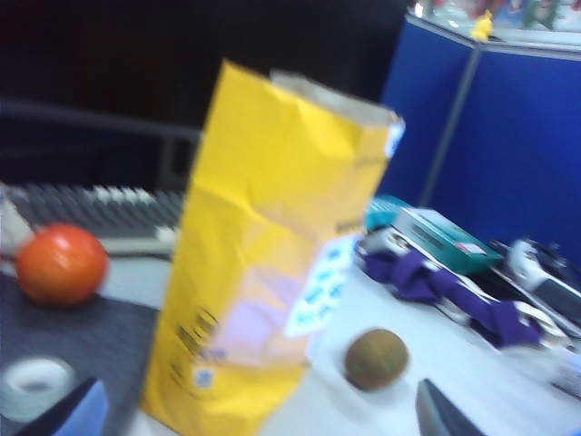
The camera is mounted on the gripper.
(1) How far does the arm still need to advance before the fingertips are even with the yellow paper bag located at x=272, y=227?
Options: 3.4 inches | 6.1 inches | 1.9 inches | 11.1 inches
Solution: 6.1 inches
